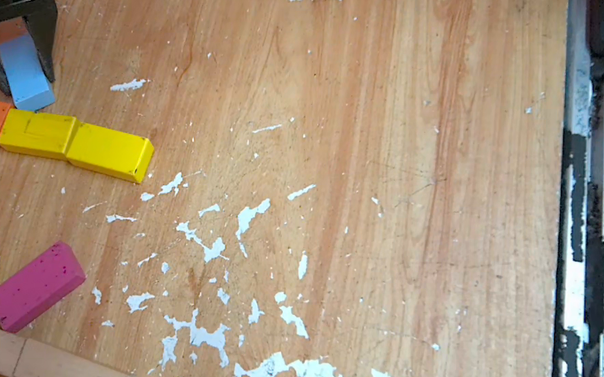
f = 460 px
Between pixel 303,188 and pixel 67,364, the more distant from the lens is pixel 303,188.
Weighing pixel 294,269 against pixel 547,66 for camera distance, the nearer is pixel 294,269.
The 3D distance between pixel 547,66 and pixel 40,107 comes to 357mm.
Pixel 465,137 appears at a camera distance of 325mm.
